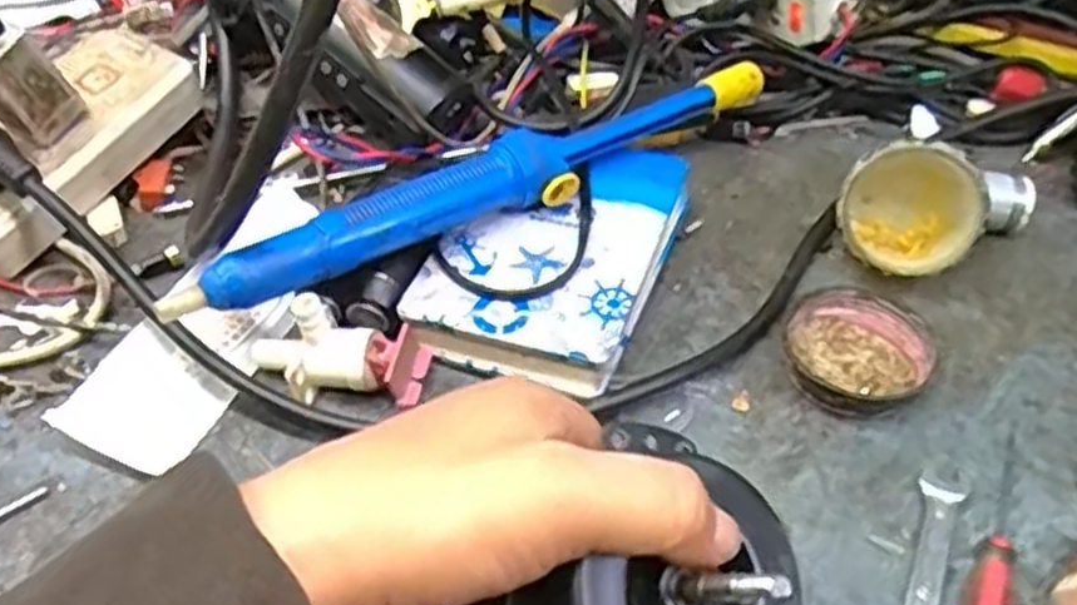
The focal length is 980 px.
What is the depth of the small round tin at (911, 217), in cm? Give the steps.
Edge pixels: (836, 208), (987, 208)
True span ≈ 6.9 cm
Apparent span = 987 − 836 = 151 px
Distance = focal length × true span ÷ apparent span = 980 × 6.9 ÷ 151 = 44.8 cm
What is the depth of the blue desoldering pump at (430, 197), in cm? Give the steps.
Edge pixels: (154, 305), (755, 100)
True span ≈ 29.5 cm
Apparent span = √((755 − 154)² + (305 − 100)²) = 635 px
Distance = focal length × true span ÷ apparent span = 980 × 29.5 ÷ 635 = 45.5 cm
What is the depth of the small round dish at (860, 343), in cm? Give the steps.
Edge pixels: (784, 350), (937, 351)
True span ≈ 6.6 cm
Apparent span = √((937 − 784)² + (351 − 350)²) = 153 px
Distance = focal length × true span ÷ apparent span = 980 × 6.6 ÷ 153 = 42.3 cm
